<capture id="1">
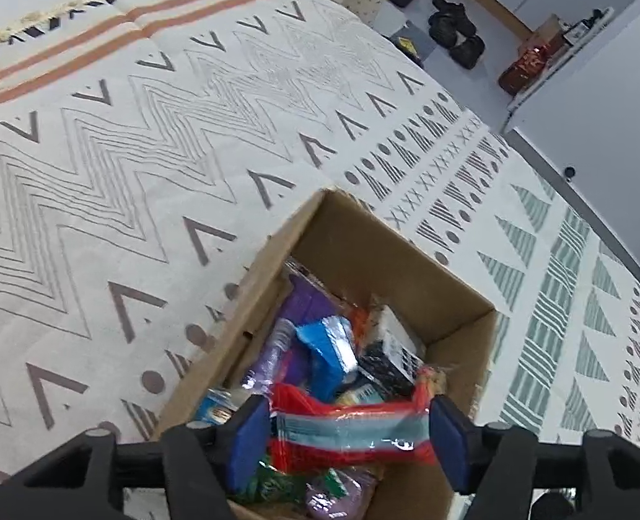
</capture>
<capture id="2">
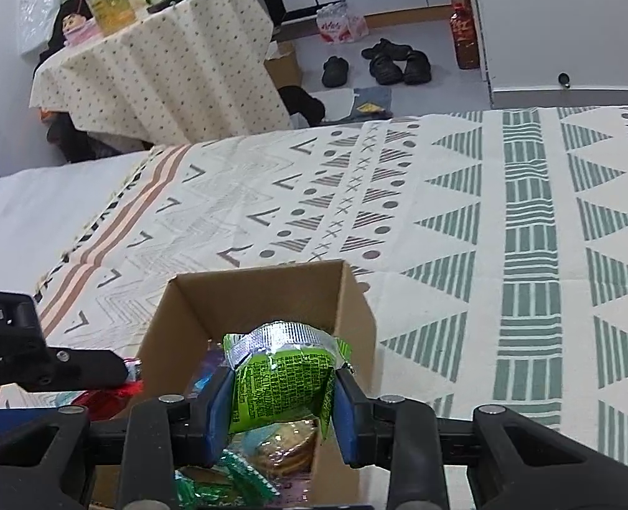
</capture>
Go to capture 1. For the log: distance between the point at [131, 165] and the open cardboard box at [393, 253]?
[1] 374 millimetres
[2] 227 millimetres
2
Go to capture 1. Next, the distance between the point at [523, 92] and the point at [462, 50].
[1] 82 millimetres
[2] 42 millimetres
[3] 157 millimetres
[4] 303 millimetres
4
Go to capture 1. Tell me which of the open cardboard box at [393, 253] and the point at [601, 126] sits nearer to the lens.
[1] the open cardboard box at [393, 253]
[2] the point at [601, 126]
1
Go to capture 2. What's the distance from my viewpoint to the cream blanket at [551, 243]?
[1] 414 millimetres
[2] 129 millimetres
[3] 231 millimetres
1
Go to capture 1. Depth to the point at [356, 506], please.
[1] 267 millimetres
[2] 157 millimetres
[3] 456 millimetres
1
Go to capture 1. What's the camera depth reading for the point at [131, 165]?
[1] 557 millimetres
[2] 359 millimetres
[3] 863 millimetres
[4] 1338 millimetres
2
